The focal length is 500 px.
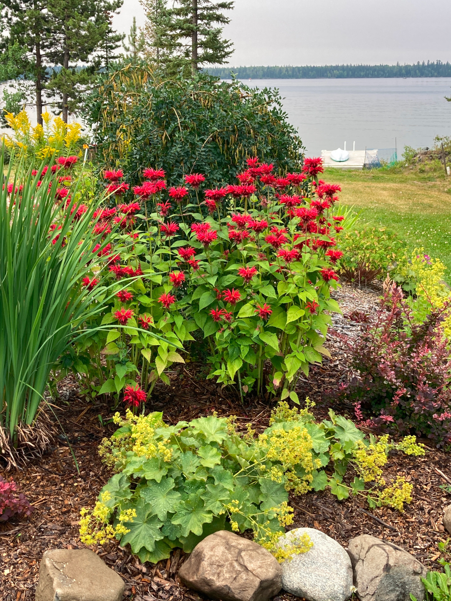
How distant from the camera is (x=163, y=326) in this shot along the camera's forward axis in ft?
9.08

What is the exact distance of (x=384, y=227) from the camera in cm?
701

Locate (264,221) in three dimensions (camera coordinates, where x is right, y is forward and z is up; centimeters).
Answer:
(21, 273, 43)

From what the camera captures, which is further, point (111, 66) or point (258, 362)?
point (111, 66)

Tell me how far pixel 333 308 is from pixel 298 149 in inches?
77.5

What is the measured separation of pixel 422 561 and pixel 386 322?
1.40 metres

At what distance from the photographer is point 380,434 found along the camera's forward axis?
302cm

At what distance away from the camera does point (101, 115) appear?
14.6ft

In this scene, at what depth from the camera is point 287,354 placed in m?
2.97

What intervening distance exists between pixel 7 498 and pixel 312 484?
4.57ft

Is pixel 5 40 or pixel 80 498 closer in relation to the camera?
pixel 80 498

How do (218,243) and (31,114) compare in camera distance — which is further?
(31,114)

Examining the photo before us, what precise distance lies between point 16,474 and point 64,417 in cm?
55

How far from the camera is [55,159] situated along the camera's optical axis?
10.9ft

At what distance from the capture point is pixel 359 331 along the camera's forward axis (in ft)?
14.6

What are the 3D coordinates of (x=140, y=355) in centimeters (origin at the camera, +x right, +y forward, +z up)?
(-52, 307, -34)

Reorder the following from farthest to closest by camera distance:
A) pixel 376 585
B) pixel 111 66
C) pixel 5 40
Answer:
pixel 5 40 → pixel 111 66 → pixel 376 585

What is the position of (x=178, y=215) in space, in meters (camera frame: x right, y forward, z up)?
(-0.34, 3.59, 0.60)

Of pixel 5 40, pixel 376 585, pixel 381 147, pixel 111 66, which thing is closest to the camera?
pixel 376 585

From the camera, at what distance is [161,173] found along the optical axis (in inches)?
113

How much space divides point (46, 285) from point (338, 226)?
1760 mm

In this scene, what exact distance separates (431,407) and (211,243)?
1.54 meters

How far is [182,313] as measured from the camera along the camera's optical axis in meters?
3.13
